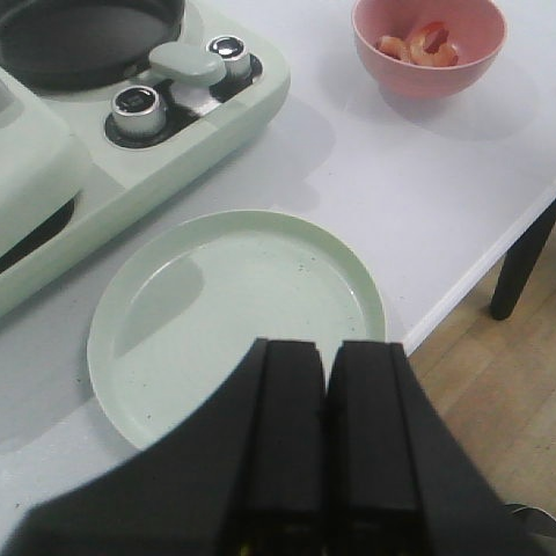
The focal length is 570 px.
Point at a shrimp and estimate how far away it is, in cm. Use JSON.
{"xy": [430, 49], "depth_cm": 53.8}
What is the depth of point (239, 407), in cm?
8.7
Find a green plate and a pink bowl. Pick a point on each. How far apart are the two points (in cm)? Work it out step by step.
Green plate: pixel (229, 278), depth ~ 39.8 cm
Pink bowl: pixel (474, 22), depth ~ 52.6 cm
Gap across the image ~ 30.6 cm
Depth gap = 52.6 - 39.8 = 12.8 cm
Straight-line distance = sqrt(gap across the image**2 + depth gap**2) = sqrt(30.6**2 + 12.8**2) = 33.2 cm
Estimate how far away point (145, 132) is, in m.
0.392
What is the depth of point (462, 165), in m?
0.479
